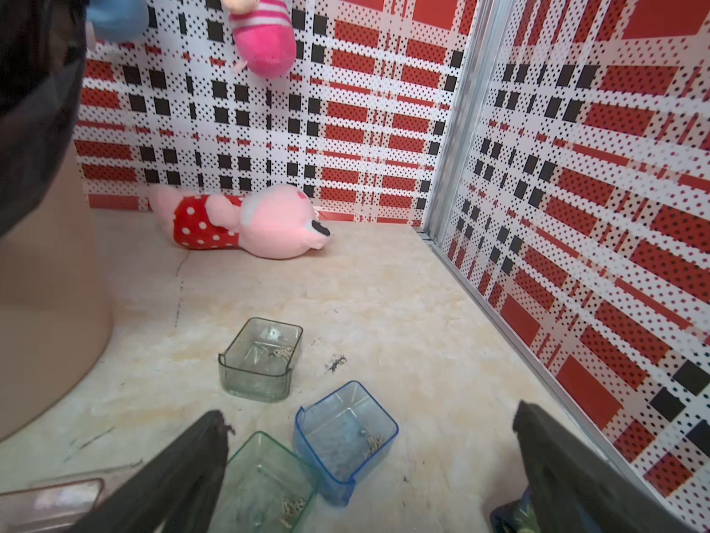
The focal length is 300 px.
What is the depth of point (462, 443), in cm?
23.8
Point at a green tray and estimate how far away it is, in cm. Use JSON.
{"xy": [268, 483], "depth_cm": 19.2}
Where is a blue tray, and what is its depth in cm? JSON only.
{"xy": [345, 434], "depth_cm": 22.7}
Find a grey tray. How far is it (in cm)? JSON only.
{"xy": [260, 359], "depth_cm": 27.0}
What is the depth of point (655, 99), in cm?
28.0
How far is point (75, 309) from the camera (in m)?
0.206
